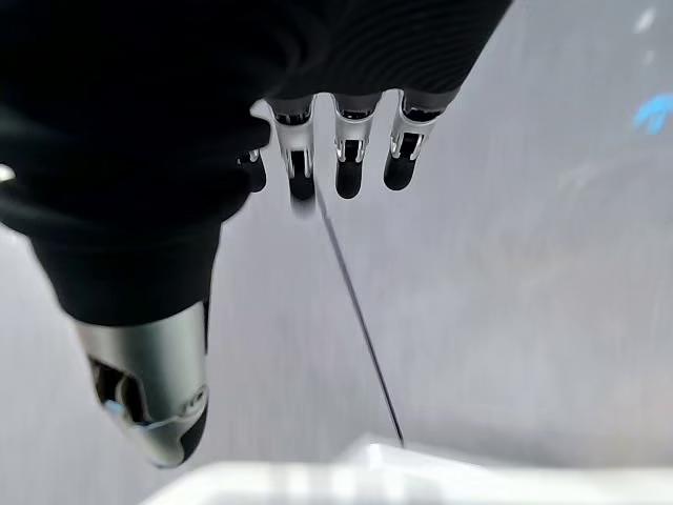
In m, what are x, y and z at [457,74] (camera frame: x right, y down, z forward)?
(0.035, -0.049, 0.083)

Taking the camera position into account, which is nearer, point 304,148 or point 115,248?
point 115,248

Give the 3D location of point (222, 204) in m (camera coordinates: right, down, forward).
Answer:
(-0.019, -0.013, 0.065)

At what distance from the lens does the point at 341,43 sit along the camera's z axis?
0.068m

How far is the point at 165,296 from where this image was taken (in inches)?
2.56

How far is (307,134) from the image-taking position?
0.182 m

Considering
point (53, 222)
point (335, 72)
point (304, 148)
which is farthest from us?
point (304, 148)

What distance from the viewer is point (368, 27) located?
0.065 meters

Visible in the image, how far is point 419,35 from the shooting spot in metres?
0.068

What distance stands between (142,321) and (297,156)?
0.152 meters

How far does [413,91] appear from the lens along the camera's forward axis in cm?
8.7

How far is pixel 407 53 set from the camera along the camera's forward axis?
7.2cm

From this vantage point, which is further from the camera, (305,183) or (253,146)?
(305,183)

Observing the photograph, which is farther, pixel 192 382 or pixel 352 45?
pixel 192 382

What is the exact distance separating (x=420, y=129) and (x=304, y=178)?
0.089 m

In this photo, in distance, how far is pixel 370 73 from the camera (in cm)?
7.6

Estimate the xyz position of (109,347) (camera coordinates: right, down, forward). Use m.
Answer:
(-0.043, 0.016, 0.069)

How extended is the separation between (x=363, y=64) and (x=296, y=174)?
5.74 inches

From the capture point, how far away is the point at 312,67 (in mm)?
73

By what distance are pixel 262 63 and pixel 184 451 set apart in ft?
0.369

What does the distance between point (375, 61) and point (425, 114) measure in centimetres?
7.7

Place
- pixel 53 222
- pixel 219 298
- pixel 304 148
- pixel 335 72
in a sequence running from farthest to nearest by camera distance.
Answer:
pixel 219 298
pixel 304 148
pixel 335 72
pixel 53 222
